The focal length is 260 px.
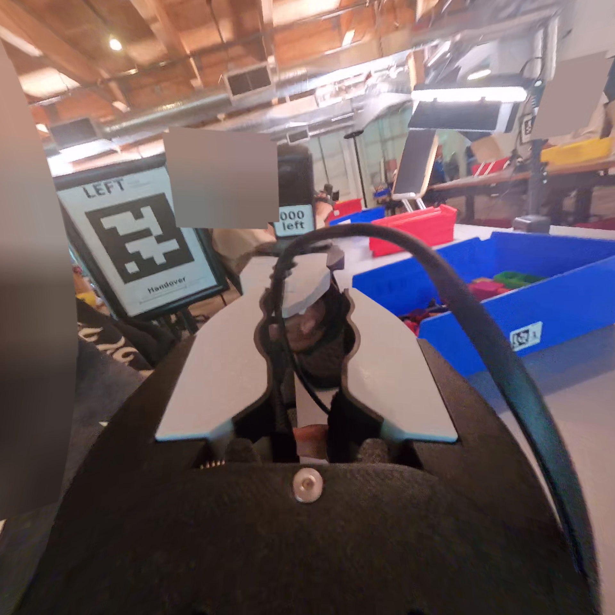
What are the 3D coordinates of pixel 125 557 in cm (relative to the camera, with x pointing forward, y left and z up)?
(4.1, 2.9, -4.0)

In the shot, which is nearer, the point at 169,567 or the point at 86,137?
the point at 169,567

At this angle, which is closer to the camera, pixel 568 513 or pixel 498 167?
pixel 568 513

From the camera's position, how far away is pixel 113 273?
53.8 centimetres

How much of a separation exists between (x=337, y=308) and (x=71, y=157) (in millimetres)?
5889

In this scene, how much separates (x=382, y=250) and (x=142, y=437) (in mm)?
987

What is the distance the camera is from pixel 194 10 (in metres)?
3.205

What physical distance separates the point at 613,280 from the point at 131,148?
6377 mm

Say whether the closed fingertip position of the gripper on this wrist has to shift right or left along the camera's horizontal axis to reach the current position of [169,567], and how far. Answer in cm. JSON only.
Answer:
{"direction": "left", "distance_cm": 2.1}

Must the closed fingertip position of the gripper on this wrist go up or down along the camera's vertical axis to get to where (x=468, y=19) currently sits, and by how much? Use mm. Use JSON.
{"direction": "up", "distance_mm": 4206}

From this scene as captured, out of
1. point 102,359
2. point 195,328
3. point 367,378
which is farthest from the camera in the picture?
point 195,328

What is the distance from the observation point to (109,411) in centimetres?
26.1

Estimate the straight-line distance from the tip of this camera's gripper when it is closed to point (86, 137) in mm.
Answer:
5509

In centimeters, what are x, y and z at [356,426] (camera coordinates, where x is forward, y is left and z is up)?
(7.2, -1.4, -3.3)

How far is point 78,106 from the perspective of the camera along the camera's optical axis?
380.3 centimetres

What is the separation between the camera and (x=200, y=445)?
6.0cm

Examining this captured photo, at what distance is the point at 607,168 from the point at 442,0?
4296mm

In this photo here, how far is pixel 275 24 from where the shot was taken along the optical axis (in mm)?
3740

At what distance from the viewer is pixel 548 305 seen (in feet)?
0.947

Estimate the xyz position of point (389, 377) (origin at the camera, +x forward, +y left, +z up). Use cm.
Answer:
(7.8, -2.5, -2.1)

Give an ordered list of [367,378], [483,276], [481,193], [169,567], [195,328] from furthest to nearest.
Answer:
[481,193] → [195,328] → [483,276] → [367,378] → [169,567]

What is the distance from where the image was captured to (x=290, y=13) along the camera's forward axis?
12.110ft

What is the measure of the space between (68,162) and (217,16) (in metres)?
3.161

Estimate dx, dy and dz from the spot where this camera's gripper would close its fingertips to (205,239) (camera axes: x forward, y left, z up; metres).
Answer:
(0.447, 0.233, 0.149)

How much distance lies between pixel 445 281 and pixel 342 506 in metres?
0.054

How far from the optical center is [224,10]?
333.3 cm

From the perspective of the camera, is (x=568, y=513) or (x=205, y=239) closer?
(x=568, y=513)
